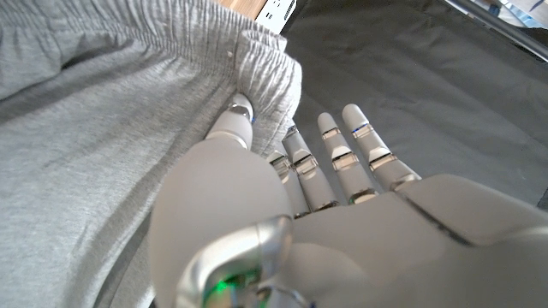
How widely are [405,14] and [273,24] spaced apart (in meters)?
0.366

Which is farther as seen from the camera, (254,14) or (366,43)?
(366,43)

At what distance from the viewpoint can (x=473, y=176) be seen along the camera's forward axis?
483 millimetres

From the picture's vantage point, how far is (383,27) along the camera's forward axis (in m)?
0.519

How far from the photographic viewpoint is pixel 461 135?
0.490 m

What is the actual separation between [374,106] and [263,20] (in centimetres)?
34.8

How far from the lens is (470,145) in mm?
488

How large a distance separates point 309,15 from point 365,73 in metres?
0.215

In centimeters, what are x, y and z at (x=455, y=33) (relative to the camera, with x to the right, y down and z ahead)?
(48.3, -31.9, 51.0)

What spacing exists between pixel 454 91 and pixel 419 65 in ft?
0.348

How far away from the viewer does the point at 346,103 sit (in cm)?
51.0

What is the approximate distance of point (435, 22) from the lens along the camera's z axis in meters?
0.514

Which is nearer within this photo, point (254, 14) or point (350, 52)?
point (254, 14)

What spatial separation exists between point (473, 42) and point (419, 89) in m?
0.183

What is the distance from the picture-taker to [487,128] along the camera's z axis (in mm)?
490

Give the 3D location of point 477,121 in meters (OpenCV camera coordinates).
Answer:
(0.523, -0.100, 0.491)

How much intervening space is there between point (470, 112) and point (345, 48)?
1.172ft

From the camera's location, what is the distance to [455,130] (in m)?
0.491

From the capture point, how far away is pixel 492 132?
1.605 ft

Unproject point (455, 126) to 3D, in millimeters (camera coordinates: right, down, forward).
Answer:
(467, -88, 492)
